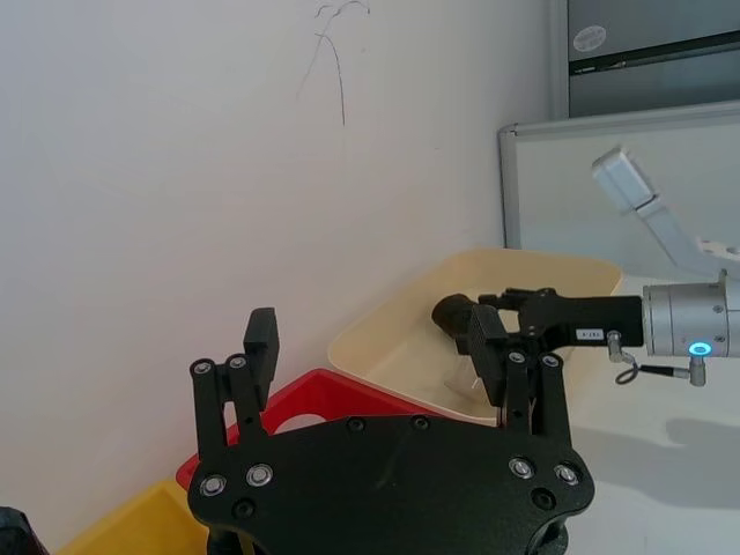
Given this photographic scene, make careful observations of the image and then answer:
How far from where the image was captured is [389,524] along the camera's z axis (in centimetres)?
10.2

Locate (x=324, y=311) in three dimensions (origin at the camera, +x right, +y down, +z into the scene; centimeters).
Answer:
(-6.1, 4.4, 62.5)

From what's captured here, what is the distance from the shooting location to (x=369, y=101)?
2.059 ft

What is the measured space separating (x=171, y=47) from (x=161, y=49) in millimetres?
10

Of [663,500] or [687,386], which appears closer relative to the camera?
[663,500]

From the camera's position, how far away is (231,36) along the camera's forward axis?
0.445 meters

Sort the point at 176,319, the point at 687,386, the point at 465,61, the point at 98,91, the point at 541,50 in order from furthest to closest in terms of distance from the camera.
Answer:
1. the point at 541,50
2. the point at 465,61
3. the point at 687,386
4. the point at 176,319
5. the point at 98,91

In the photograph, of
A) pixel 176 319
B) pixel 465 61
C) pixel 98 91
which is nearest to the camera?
pixel 98 91

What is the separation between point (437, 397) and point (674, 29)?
1059 mm

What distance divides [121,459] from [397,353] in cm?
37.9

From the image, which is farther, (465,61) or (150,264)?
(465,61)

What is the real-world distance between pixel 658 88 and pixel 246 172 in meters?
1.092

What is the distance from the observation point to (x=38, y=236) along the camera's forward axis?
35.0 centimetres

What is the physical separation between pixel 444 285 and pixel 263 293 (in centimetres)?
35.7

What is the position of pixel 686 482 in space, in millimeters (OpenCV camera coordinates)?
(312, 200, 443)

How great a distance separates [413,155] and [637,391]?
46.4 cm

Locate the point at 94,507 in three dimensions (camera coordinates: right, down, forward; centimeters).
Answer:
(-24.7, 20.4, 40.4)

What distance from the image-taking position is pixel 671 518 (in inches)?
15.94

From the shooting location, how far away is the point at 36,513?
0.369 metres

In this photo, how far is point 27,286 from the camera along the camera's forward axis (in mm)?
349

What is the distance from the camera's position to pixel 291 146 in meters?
0.534

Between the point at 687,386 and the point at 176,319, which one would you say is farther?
the point at 687,386

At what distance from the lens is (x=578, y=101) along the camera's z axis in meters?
1.200
